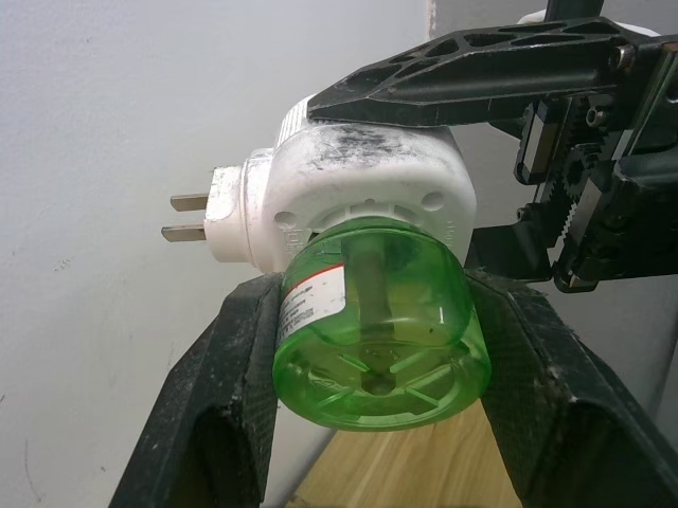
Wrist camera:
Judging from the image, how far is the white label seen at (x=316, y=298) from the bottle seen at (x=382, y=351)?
Straight line: 1.6 centimetres.
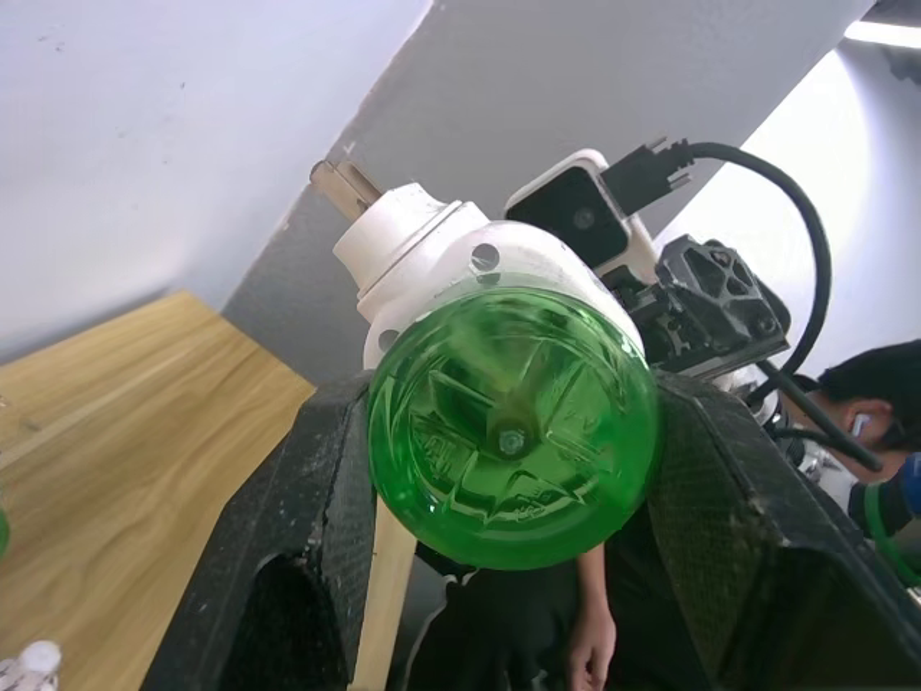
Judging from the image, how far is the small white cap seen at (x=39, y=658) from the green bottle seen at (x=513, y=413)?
Straight line: 24.7 centimetres.
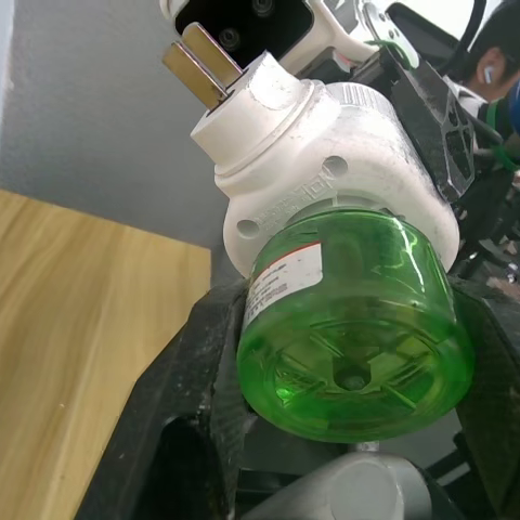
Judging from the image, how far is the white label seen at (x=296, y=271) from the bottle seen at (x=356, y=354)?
Straight line: 1.7 centimetres.
